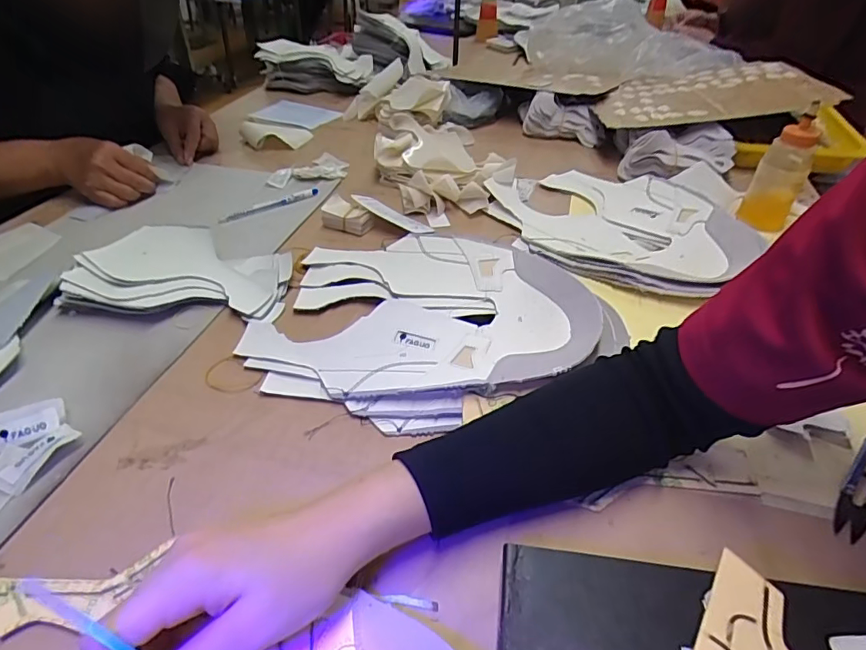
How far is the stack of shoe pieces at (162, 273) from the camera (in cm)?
51.8
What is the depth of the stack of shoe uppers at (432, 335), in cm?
45.4
